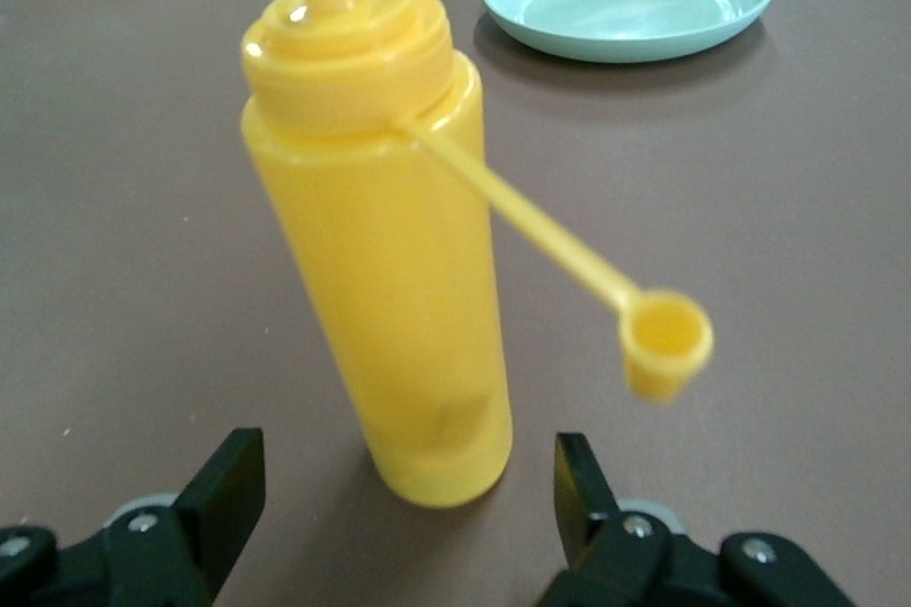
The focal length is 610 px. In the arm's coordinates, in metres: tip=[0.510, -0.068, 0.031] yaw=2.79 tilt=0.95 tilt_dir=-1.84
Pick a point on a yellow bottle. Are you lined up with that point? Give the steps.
Yellow bottle: at (350, 57)
Going straight down, the gripper lands at: (413, 454)
Error right in the picture ≈ 0.009 m, after correcting for the viewing angle (in raw pixels, the point is left of the landing spot)
Error up in the picture ≈ 0.011 m
Picture right, in the arm's axes = (cos(yaw), sin(yaw)) = (cos(2.79), sin(2.79)) = (-0.939, 0.344)
Picture up, in the arm's axes = (-sin(yaw), cos(yaw)) = (-0.344, -0.939)
Move = error right × picture right + error up × picture up = 0.009 × (-0.939, 0.344) + 0.011 × (-0.344, -0.939) = (-0.012, -0.007) m
New position = tip + move = (0.510, -0.068) + (-0.012, -0.007) = (0.498, -0.075) m
Distance to move = √((-0.012)² + (-0.007)²) = 0.014 m
Lined up (within 0.02 m)? 0.014 < 0.02, so yes
